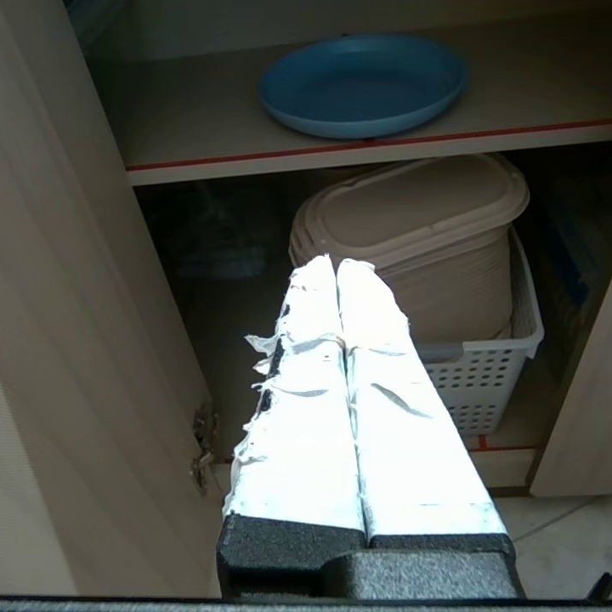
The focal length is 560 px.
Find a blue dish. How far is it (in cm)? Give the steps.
Pixel: (354, 87)
Edge pixels: (261, 96), (467, 77)
Size in the image = √((467 − 261)² + (96 − 77)²) = 207 px
True size ≈ 19.7 cm
Depth = focal length × true size ÷ size in the image = 560 × 19.7 ÷ 207 = 53.3 cm
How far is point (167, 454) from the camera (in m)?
0.552
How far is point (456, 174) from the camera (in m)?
0.583
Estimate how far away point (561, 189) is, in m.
0.728
